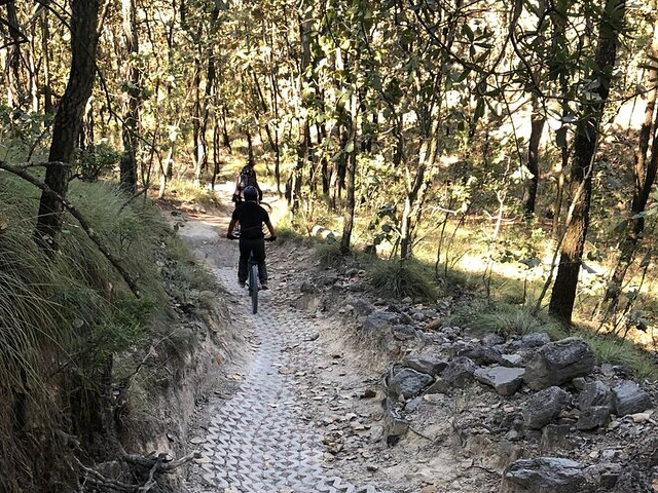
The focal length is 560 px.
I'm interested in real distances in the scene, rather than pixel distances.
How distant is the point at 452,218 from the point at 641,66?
53.1 feet

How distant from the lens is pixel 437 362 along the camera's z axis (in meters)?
5.46

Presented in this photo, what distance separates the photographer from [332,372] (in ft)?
22.0

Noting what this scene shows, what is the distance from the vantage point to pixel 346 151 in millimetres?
4530

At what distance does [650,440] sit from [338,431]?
8.77ft

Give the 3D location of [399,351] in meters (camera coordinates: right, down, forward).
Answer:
(0.79, 1.18, 6.24)

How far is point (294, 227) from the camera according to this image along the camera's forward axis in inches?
573

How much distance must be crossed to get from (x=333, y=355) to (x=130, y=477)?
412 centimetres

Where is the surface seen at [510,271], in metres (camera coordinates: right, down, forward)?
(4.29, 0.60, 13.12)

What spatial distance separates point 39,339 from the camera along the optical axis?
2.79m

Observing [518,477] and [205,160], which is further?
[205,160]

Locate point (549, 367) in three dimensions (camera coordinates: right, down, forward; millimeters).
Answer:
(1781, 975, 4476)

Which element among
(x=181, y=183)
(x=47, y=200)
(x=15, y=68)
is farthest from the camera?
(x=181, y=183)

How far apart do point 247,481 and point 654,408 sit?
3.03 meters

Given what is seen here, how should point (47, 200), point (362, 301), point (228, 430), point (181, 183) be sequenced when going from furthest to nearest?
point (181, 183) > point (362, 301) > point (228, 430) > point (47, 200)

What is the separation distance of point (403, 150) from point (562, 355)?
200 inches

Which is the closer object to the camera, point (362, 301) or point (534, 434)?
point (534, 434)

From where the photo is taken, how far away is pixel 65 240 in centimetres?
385

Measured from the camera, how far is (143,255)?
595 cm

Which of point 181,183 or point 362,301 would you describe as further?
point 181,183

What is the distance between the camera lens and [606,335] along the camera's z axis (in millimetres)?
8422

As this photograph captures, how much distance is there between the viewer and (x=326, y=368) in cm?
685

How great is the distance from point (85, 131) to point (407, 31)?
16.9 m
